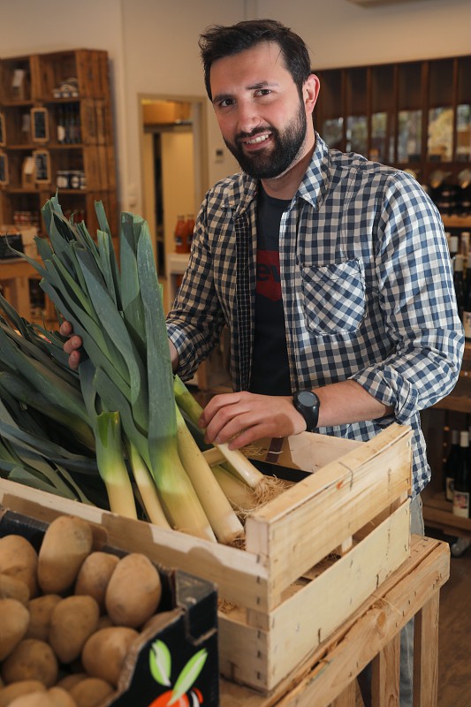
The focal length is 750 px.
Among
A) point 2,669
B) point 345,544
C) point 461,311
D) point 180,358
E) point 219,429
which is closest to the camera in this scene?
point 2,669

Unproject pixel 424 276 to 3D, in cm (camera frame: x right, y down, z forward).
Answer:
(40, -16, 156)

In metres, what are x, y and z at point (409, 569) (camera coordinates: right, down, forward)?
(0.29, 0.37, 1.26)

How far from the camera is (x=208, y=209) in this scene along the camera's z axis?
2016 mm

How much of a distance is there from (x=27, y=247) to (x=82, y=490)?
15.9 feet

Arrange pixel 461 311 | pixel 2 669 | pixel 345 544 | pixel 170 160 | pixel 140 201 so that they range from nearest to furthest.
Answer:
pixel 2 669 < pixel 345 544 < pixel 461 311 < pixel 140 201 < pixel 170 160

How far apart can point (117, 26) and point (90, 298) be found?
6661mm

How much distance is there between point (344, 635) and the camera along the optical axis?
107 cm

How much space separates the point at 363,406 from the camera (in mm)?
1459

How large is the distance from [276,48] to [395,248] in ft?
1.72

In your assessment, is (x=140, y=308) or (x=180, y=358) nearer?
(x=140, y=308)

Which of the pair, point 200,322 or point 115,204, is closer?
point 200,322

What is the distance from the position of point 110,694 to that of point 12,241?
4681 mm

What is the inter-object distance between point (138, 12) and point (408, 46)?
8.62 ft

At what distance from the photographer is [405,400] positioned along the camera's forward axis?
1456 mm

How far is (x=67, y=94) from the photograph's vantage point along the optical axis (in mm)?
7297

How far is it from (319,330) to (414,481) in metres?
0.41

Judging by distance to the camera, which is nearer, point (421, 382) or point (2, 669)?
point (2, 669)

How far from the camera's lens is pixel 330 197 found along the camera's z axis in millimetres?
1717

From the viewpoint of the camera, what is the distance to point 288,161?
1717 mm

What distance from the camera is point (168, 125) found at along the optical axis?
31.3 feet

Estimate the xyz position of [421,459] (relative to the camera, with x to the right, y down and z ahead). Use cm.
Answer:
(43, 25, 173)

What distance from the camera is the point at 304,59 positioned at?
173cm
